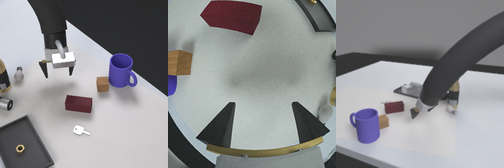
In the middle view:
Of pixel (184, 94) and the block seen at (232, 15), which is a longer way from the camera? Pixel (184, 94), I'd say.
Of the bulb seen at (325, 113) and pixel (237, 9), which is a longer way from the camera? The bulb seen at (325, 113), I'd say.
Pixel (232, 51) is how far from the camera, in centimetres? 9.8 cm, roughly.
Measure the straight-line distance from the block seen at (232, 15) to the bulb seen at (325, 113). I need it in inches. About 7.5 in apart.
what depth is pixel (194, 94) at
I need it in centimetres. Somewhere near 10.4 cm.
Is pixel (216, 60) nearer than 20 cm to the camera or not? yes
